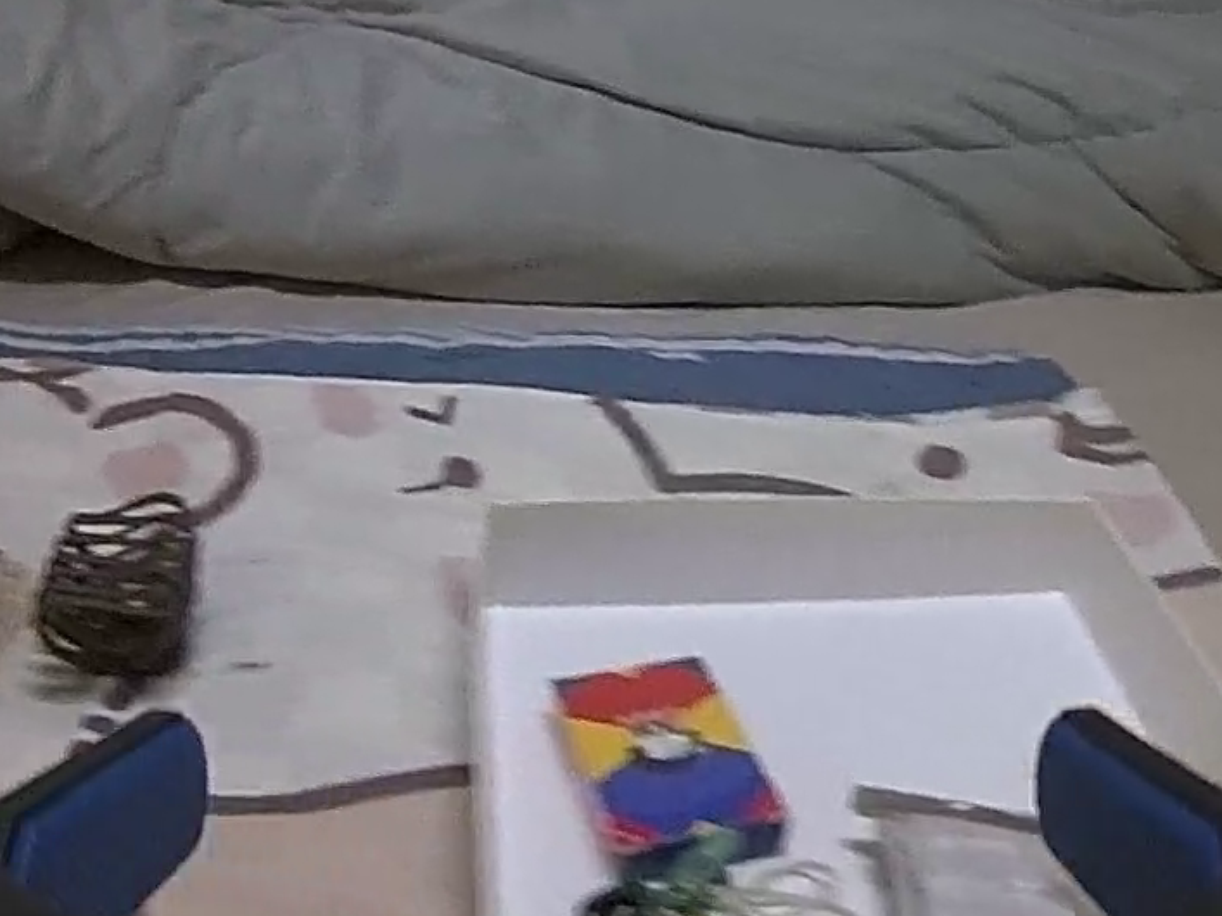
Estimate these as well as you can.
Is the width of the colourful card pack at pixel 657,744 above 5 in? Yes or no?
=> No
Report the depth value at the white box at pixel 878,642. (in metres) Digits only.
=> 0.527
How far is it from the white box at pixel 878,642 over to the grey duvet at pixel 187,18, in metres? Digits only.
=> 0.608
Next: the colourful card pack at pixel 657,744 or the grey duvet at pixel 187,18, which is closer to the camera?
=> colourful card pack
